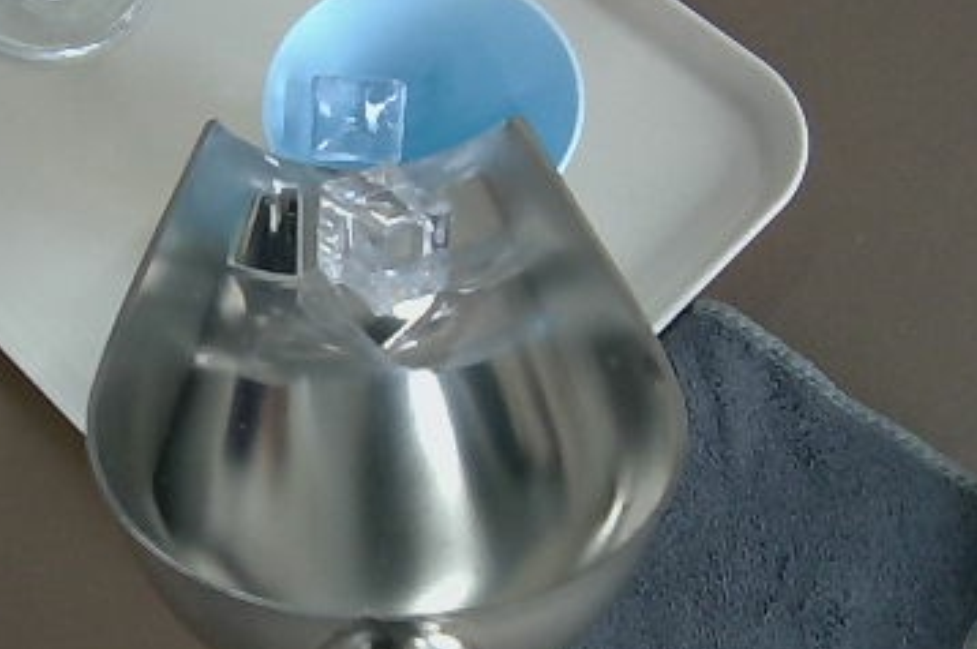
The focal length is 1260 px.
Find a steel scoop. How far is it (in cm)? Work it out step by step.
Location: (388, 481)
Edge pixels: (211, 645), (682, 416)
Size in the image = √((682 - 211)² + (645 - 416)²) = 524 px
Actual size ≈ 7.0 cm
Distance from the camera = focal length × actual size / size in the image = 1260 × 7.0 / 524 = 16.8 cm
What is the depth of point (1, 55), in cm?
41.7
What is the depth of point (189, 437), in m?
0.17
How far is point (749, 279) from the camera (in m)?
0.36
